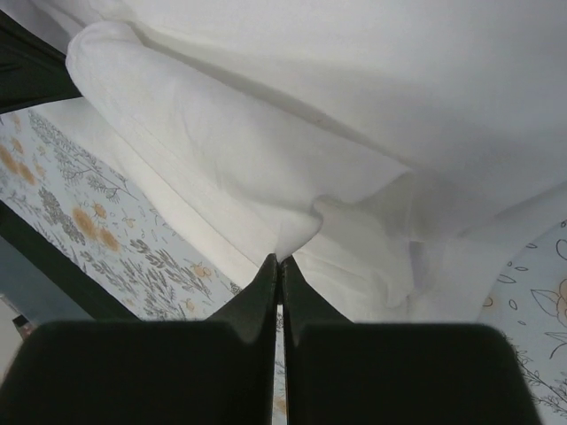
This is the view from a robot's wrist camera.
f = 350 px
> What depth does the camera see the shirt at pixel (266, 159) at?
~15.9 cm
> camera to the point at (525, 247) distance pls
~14.9 cm
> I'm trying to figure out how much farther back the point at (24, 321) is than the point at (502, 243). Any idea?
~75.6 cm
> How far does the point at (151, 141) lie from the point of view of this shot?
~18.6 cm
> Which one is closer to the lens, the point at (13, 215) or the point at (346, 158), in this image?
The point at (346, 158)
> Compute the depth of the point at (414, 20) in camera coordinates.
~13.1 cm
